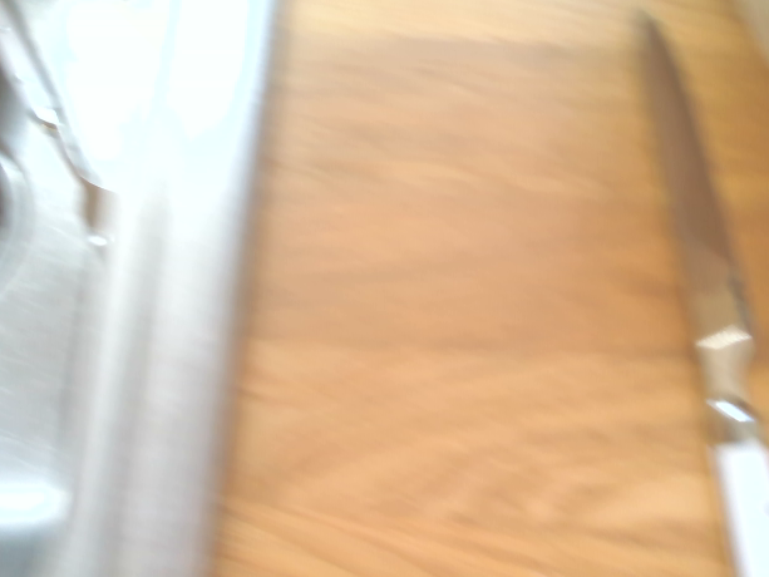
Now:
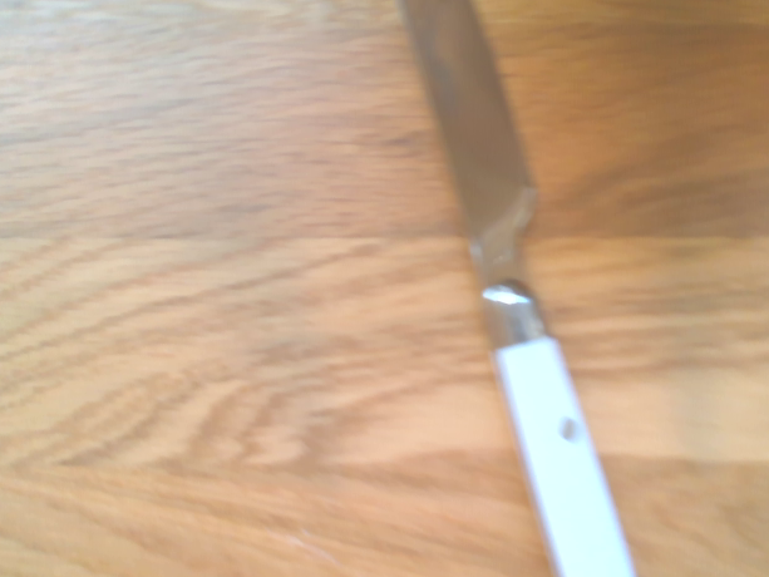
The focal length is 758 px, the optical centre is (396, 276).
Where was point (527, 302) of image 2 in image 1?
[743, 414]
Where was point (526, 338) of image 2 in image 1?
[737, 438]
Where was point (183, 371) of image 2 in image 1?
[472, 446]
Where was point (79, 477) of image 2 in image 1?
[392, 519]
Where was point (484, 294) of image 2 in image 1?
[706, 406]
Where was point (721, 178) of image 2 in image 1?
out of view
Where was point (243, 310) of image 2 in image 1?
[518, 403]
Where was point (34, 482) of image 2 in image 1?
[359, 520]
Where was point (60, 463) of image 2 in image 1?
[379, 508]
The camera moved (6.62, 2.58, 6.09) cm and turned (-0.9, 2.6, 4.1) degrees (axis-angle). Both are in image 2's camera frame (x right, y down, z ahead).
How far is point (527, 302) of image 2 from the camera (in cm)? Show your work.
Same point in image 1: (743, 414)
Lens distortion: small
Corrected for the turn = (743, 414) rotated by (0.9, -2.6, -4.1) degrees = (710, 376)
Shift in x = 710 - 527 = 183 px
Pixels from centre = 710 - 396 = 314 px
Depth = (focal length · move right - pixels from centre · move ahead) / shift = (758 · 6.62 - 314 · 6.09) / 183 = (5017.96 - 1912.26) / 183 = 3105.7 / 183 = 17.0 cm
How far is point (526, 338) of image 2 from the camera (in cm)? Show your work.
Same point in image 1: (737, 438)
Lens distortion: small
Corrected for the turn = (737, 438) rotated by (0.9, -2.6, -4.1) degrees = (705, 400)
Shift in x = 705 - 526 = 179 px
Pixels from centre = 705 - 396 = 309 px
Depth = (focal length · move right - pixels from centre · move ahead) / shift = (758 · 6.62 - 309 · 6.09) / 179 = (5017.96 - 1881.81) / 179 = 3136.15 / 179 = 17.5 cm
